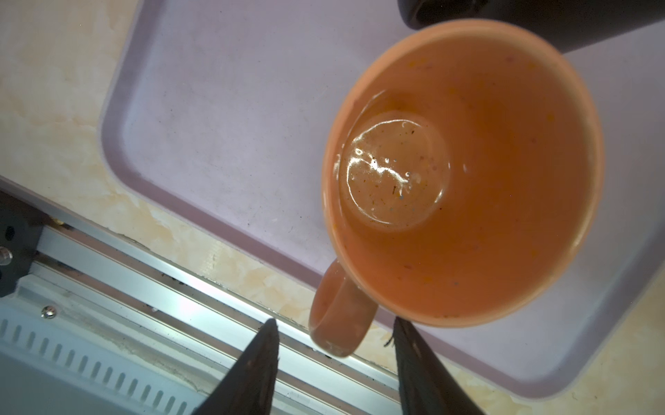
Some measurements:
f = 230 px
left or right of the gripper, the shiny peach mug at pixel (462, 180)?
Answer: Right
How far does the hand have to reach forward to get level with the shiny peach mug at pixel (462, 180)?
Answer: 0.069 meters
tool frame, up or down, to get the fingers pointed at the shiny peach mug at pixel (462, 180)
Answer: Up
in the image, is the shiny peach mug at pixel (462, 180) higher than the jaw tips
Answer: Yes
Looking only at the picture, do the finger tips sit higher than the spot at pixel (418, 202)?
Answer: No
